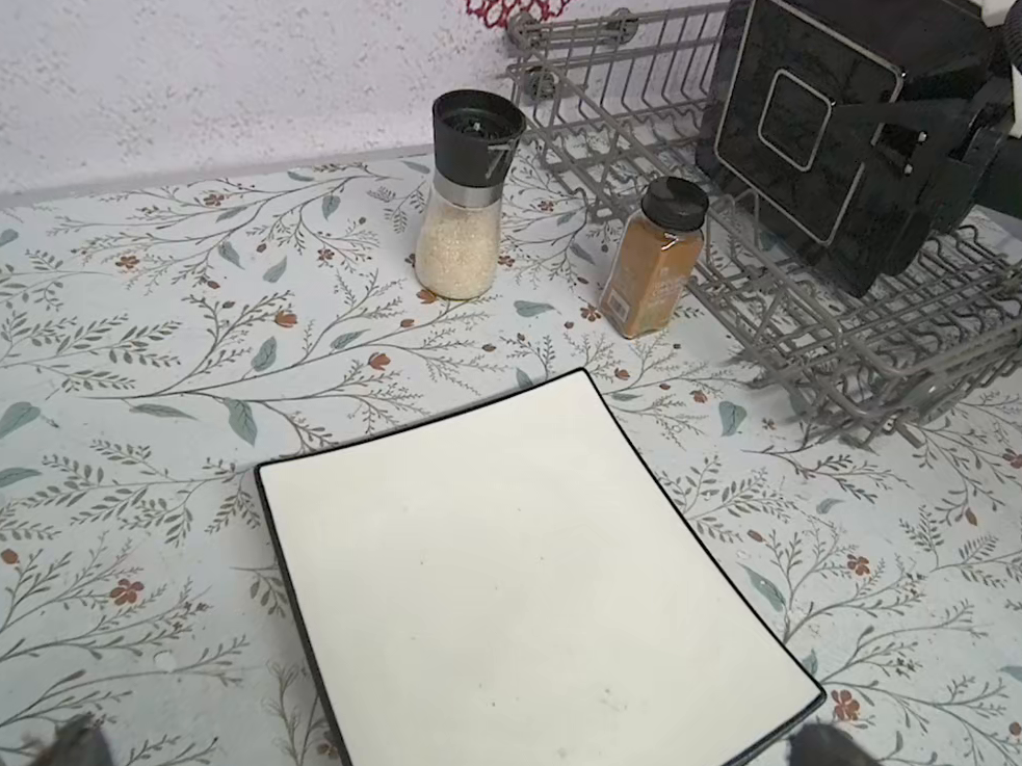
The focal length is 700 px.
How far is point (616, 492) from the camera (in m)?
0.413
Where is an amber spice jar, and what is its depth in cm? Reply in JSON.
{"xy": [669, 223], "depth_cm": 46.4}
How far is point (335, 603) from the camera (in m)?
0.344
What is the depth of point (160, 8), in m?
0.539
